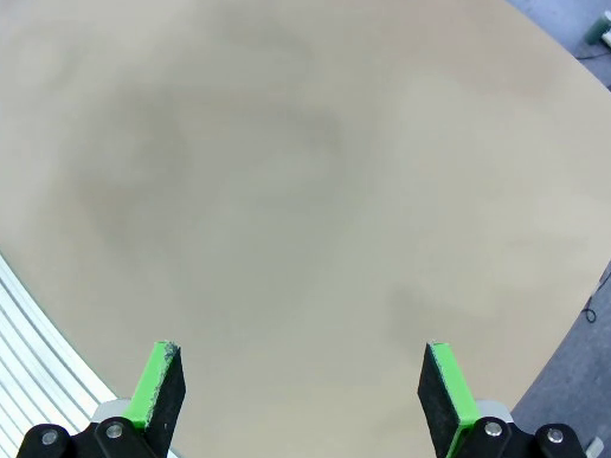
What's the depth to pixel (179, 168)?
A: 0.743 m B: 0.389 m
-> B
How far away from the viewer does pixel (130, 75) sit?
A: 0.237 m B: 0.138 m C: 0.408 m D: 0.080 m
-> C
In terms of depth, which comes first from the camera: pixel (352, 232) or pixel (554, 400)?
A: pixel (554, 400) B: pixel (352, 232)
-> B
If you measured from the camera, would pixel (206, 423) or pixel (14, 64) be closer?
A: pixel (206, 423) B: pixel (14, 64)
-> A
I want to know how far pixel (271, 353) is from the camera.
A: 0.087 m B: 0.360 m C: 0.177 m
-> B
Pixel (554, 400) and pixel (206, 423): distance?
A: 0.486 m B: 1.284 m C: 0.790 m D: 0.299 m
-> B
